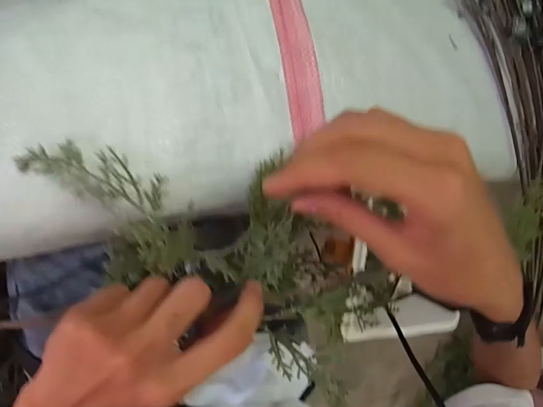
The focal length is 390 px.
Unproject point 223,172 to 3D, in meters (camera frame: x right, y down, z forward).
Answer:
(-0.031, -0.020, 0.253)

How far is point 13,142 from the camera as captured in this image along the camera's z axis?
0.192 metres

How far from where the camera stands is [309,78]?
276 mm

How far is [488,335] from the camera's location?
0.231 m

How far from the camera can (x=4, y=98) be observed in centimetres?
18.9

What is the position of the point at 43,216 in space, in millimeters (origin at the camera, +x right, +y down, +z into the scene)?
(-137, 6, 209)

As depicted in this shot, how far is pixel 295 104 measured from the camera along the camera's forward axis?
0.893 ft

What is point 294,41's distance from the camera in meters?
0.270

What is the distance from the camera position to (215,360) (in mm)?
191

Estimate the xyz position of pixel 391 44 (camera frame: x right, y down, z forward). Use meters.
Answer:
(0.110, -0.136, 0.312)

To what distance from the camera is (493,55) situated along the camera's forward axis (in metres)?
0.375

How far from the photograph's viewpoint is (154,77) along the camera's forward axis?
22.9 centimetres
